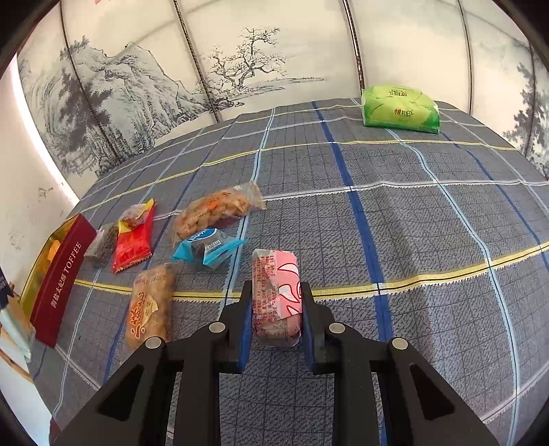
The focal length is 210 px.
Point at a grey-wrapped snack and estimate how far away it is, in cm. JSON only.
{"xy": [100, 251], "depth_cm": 20.2}
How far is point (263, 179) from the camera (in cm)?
24.2
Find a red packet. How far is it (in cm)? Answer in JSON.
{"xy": [132, 249], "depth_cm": 19.7}
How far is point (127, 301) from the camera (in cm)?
16.2
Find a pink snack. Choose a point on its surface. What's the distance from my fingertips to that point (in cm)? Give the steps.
Where the fingertips would meet: at (277, 290), depth ≈ 12.9 cm
Pink snack: at (275, 274), depth ≈ 10.9 cm
Ahead = object depth − fingertip depth = 10.9 − 12.9 = -2.0 cm
Right of the fingertips ≈ -0.1 cm
Down from the fingertips ≈ -1.4 cm
Straight-line distance = √(ahead² + right² + down²) = √((-2.0)² + (-0.1)² + (-1.4)²) = 2.4 cm
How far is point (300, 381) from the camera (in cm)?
9.5
